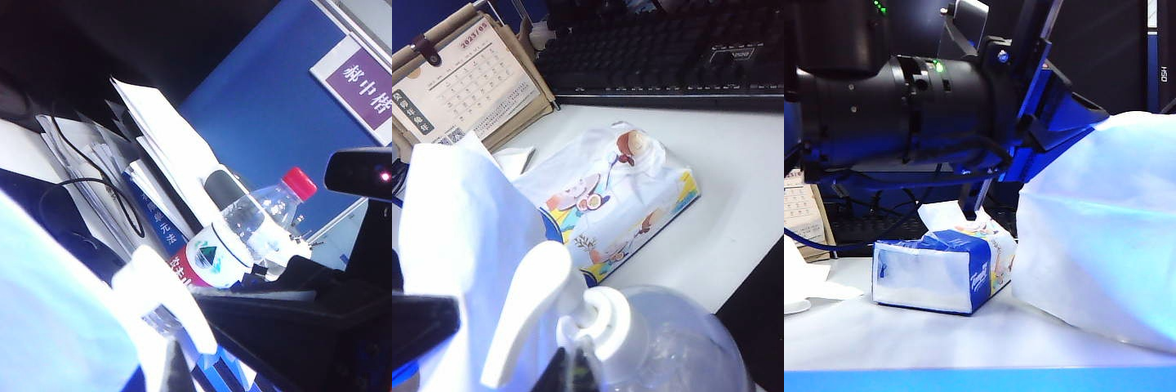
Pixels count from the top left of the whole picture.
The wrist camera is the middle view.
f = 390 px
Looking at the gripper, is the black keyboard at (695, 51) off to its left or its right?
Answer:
right
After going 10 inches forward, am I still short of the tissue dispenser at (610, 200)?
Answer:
no
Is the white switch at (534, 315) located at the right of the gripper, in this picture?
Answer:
no
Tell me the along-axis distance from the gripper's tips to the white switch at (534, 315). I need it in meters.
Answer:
0.009
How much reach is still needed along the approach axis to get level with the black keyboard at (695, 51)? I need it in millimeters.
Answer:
360
